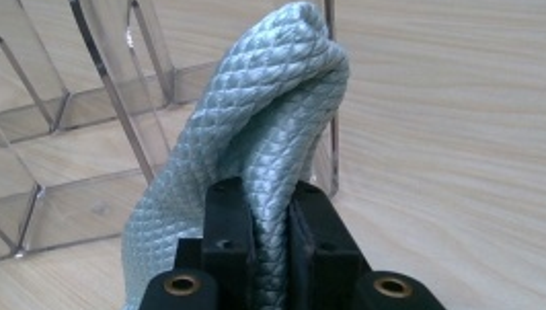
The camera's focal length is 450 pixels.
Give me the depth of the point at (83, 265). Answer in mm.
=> 205 millimeters
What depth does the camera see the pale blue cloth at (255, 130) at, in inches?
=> 3.8 inches
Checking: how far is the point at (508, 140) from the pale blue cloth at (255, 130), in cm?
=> 17.8 centimeters
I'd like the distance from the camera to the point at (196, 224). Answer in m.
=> 0.104 meters
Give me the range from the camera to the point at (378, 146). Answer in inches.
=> 9.4 inches
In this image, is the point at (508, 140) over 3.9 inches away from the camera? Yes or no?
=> yes
